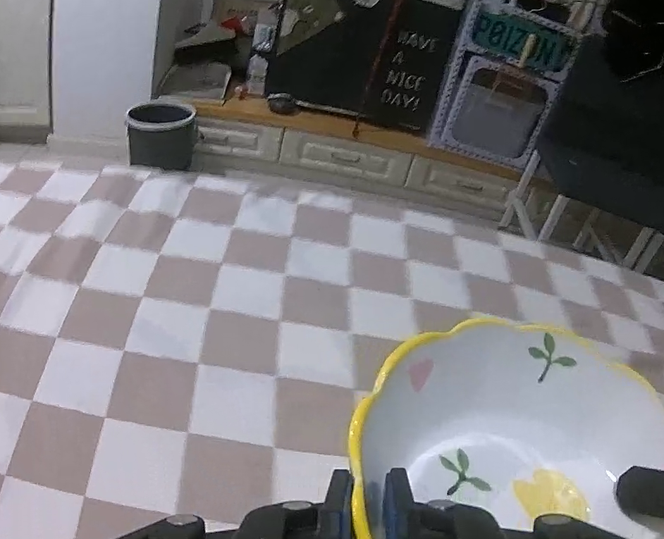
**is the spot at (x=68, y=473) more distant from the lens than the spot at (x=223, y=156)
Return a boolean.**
False

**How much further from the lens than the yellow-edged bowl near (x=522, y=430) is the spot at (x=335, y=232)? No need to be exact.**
16 centimeters

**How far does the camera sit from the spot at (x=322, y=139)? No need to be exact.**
185 centimeters

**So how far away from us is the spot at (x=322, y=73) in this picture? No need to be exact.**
180 centimeters

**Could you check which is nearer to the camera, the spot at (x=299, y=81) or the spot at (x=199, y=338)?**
The spot at (x=199, y=338)

